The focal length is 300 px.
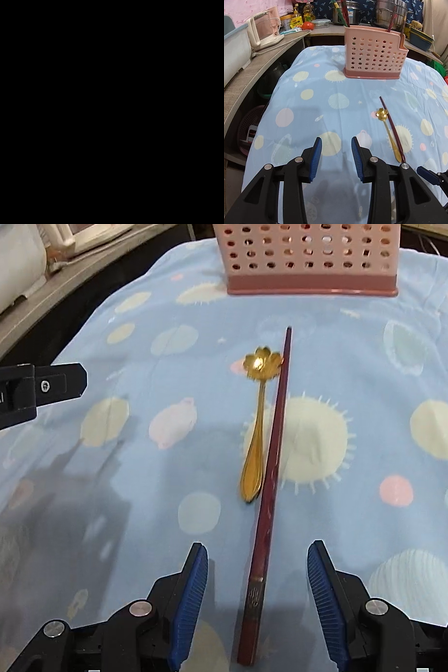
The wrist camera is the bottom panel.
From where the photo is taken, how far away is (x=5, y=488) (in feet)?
0.68

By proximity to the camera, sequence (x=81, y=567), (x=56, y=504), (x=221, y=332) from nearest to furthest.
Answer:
(x=81, y=567) < (x=56, y=504) < (x=221, y=332)

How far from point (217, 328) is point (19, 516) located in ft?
0.75

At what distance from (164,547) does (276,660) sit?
7.9 cm

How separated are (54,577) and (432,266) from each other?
498mm

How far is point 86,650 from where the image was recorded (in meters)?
0.06

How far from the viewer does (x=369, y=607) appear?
2.66 inches

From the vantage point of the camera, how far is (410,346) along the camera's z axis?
0.638 ft

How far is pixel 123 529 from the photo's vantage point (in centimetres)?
16.0

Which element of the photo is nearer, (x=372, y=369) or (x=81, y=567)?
(x=81, y=567)

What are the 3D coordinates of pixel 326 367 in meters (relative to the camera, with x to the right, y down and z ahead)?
(0.071, -0.058, 0.199)

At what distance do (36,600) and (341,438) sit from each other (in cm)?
21.1

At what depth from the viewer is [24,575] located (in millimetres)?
155

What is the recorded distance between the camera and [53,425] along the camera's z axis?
0.24 m

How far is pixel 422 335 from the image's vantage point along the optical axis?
20.0cm

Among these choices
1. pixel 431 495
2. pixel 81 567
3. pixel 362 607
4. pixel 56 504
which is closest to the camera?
pixel 362 607

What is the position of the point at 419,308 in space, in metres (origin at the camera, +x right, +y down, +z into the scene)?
(0.183, -0.143, 0.224)

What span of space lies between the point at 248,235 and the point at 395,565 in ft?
0.98

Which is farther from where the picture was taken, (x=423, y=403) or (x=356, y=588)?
(x=423, y=403)

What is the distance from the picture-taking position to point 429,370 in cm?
17.6

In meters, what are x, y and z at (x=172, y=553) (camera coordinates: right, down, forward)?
(-0.027, 0.053, 0.145)

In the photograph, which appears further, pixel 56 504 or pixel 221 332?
pixel 221 332

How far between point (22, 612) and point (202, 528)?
0.449 ft
